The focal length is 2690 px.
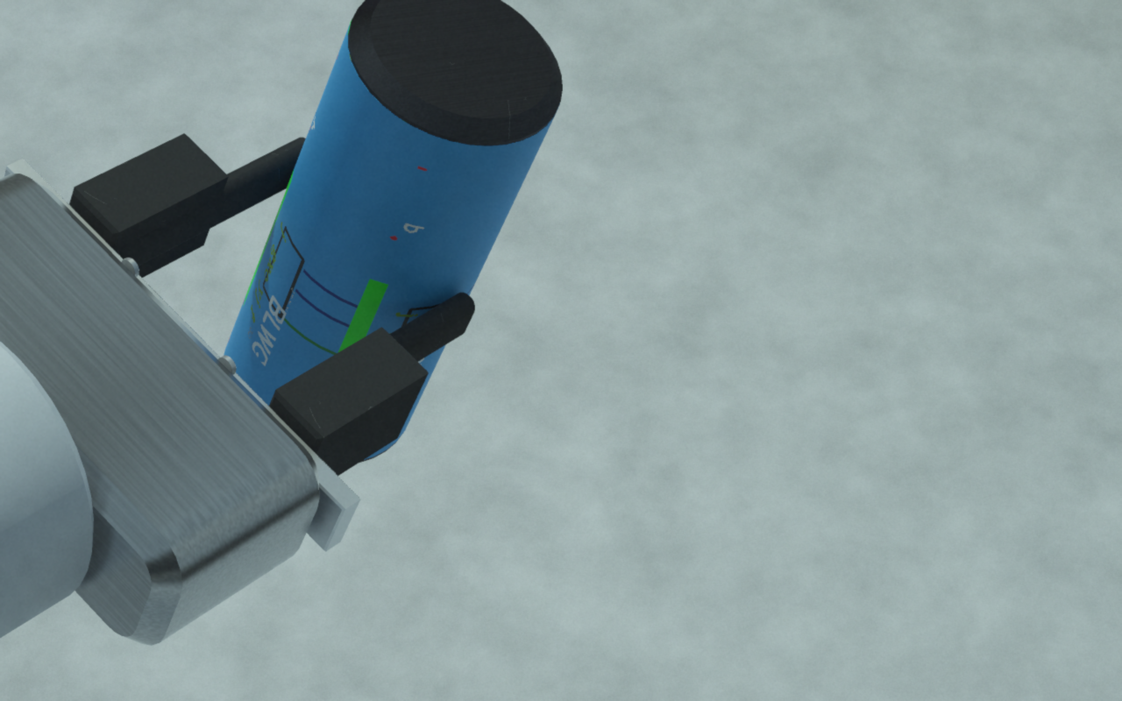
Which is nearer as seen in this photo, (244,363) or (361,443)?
(361,443)

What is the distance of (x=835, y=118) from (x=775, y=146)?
0.050 metres

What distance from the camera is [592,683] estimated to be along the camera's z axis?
1509 mm

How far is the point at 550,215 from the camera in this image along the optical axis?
1749mm

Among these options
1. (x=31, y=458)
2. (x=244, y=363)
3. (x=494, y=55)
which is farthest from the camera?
(x=244, y=363)

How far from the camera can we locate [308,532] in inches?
24.48

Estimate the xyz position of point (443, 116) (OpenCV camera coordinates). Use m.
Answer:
(-0.027, -0.054, 0.617)

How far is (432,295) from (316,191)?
0.039 metres

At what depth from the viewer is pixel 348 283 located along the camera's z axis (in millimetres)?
657

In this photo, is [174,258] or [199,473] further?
[174,258]

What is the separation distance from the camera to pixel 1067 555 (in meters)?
1.571

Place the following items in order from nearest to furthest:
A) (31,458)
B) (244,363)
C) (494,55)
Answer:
(31,458) → (494,55) → (244,363)

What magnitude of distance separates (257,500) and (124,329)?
52mm

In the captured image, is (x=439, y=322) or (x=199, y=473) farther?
(x=439, y=322)

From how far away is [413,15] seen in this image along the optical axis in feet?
2.081

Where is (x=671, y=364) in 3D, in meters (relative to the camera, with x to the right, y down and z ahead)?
(0.068, 0.009, 1.665)

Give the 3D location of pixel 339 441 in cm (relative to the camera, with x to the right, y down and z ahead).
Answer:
(-5.1, 2.1, 62.5)

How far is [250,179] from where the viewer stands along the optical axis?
2.192ft

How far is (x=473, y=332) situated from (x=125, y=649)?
0.308 meters

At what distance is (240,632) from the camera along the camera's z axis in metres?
1.530

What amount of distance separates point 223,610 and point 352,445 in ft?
3.036

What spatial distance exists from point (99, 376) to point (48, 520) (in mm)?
43

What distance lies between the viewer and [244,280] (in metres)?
1.708
